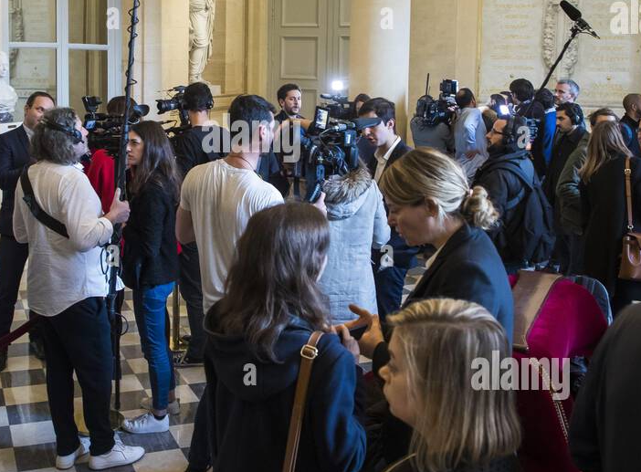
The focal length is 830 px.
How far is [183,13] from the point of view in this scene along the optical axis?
11738 millimetres

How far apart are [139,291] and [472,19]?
9.70m

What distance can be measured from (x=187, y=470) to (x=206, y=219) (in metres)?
1.16

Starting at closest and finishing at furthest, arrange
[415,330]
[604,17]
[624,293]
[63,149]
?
1. [415,330]
2. [63,149]
3. [624,293]
4. [604,17]

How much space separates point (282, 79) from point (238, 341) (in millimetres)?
12139

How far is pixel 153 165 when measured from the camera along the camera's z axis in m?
4.22

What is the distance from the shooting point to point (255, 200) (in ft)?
12.0

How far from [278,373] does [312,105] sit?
39.0 feet

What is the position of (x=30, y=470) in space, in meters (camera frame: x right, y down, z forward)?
(-1.40, 1.13, 3.96)

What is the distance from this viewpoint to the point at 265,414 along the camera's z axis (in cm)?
217

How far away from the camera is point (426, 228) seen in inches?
103

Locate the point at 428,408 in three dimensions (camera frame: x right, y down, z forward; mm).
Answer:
(212, 340, 1689)

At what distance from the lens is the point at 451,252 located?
2.49 meters

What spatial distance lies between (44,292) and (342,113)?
11.4 ft

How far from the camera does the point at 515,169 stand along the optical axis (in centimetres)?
466

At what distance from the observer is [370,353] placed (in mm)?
2425

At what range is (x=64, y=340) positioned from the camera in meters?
3.79

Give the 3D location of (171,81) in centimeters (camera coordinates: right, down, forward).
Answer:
(-215, -222, 1161)

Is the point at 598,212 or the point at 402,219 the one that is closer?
the point at 402,219

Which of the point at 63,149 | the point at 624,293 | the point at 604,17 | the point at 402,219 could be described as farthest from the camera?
the point at 604,17

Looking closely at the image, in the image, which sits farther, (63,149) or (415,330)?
(63,149)

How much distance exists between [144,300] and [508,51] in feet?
31.9

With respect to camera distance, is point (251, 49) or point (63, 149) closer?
point (63, 149)
